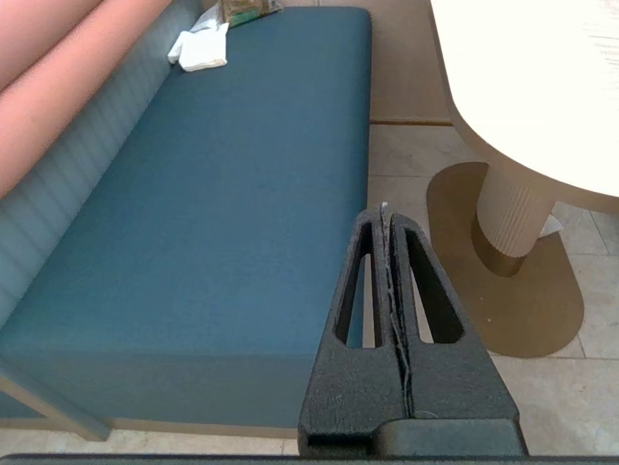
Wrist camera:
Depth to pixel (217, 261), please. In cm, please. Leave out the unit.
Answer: 60.6
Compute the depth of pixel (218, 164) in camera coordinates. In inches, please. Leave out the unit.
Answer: 29.4
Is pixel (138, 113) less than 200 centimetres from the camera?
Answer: yes
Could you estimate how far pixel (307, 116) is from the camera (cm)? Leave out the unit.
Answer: 81.8
